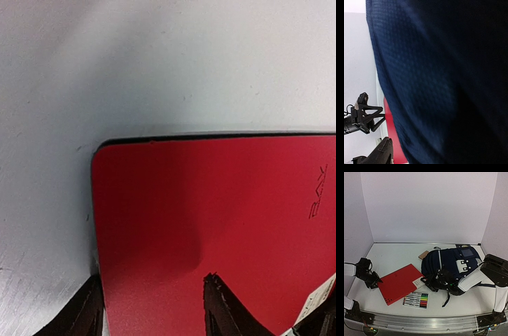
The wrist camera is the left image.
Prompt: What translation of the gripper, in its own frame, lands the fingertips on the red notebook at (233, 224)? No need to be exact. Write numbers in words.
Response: Thirty-four millimetres to the right, nineteen millimetres up, eighteen millimetres forward.

